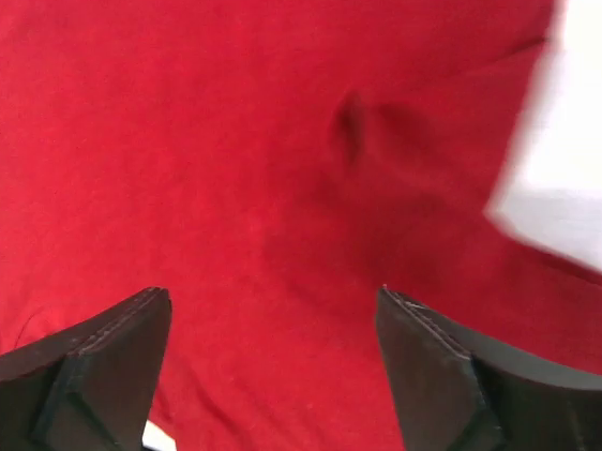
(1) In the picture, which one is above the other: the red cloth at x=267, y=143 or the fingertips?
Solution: the red cloth at x=267, y=143
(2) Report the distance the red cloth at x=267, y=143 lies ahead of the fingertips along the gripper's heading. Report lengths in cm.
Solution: 7.3
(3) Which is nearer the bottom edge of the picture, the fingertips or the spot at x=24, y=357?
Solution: the spot at x=24, y=357
